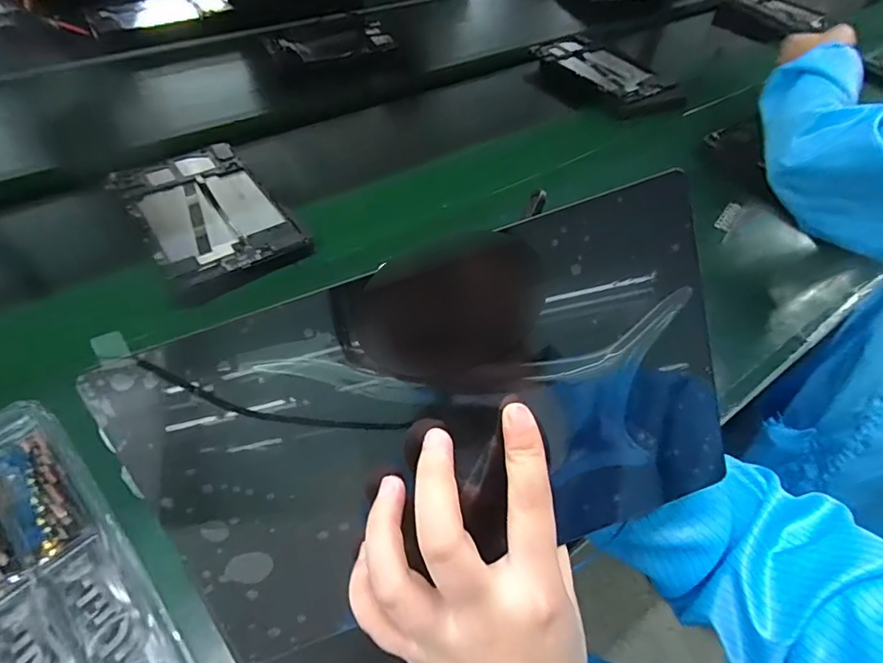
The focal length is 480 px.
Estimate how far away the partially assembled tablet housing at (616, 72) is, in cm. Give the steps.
Opposite edges: (532, 46), (674, 110)
True size ≈ 28.5 cm
Size in pixels = √((674 − 532)² + (110 − 46)²) = 156 px
Distance from the camera = focal length × true size / size in pixels = 480 × 28.5 / 156 = 87.7 cm
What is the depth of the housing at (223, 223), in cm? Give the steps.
Opposite edges: (108, 178), (313, 250)
True size ≈ 26.0 cm
Size in pixels = √((313 − 108)² + (250 − 178)²) = 217 px
Distance from the camera = focal length × true size / size in pixels = 480 × 26.0 / 217 = 57.5 cm
